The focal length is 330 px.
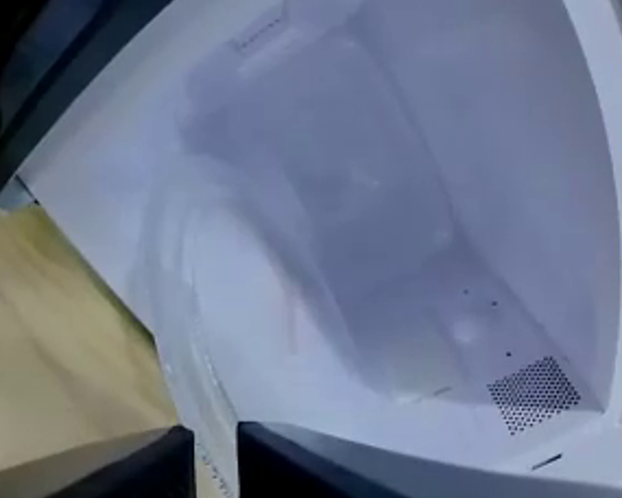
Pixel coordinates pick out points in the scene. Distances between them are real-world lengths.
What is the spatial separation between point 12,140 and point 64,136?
0.065 ft

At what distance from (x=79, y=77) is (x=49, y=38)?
0.020m

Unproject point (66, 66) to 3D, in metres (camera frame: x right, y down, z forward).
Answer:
(-0.066, -0.055, 0.071)

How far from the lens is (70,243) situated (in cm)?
12.5

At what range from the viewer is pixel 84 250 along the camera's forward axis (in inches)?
4.75

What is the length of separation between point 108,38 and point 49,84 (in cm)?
2.3

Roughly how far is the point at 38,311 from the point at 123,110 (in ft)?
0.290

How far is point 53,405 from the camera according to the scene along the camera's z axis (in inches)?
3.62

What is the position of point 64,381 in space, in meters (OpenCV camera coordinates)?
(-0.095, 0.053, 0.100)

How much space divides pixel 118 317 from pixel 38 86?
108 mm

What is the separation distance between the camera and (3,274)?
0.091 meters

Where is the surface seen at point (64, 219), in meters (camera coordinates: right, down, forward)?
(-0.103, -0.014, 0.114)

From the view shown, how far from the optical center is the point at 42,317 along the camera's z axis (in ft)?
0.331

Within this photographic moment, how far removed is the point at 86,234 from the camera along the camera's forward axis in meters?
0.119

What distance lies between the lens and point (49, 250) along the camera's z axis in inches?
4.47

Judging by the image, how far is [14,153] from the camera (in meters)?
0.083

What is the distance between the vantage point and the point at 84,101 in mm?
88

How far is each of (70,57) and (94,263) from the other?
0.289 feet
